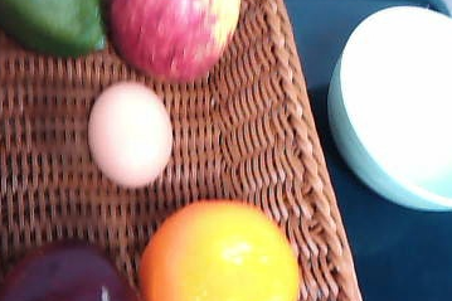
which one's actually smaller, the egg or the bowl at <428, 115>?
The egg
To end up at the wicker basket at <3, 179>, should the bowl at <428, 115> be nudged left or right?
Left
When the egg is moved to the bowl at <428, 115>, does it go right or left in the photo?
Right
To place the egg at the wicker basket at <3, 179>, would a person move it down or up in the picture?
Down
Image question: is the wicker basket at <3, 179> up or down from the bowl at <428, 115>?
Down
